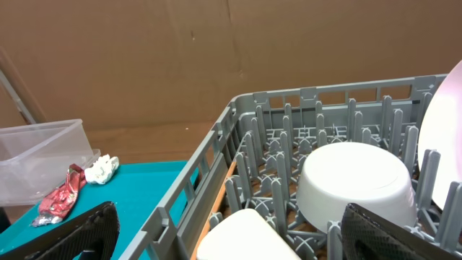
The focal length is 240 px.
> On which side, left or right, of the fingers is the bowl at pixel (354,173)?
right
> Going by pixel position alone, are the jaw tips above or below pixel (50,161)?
below
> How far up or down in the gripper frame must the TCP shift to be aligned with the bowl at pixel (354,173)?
down by 6.2 cm
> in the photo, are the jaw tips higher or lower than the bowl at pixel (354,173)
lower
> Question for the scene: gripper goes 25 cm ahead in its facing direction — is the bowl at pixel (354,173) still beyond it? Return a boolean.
false
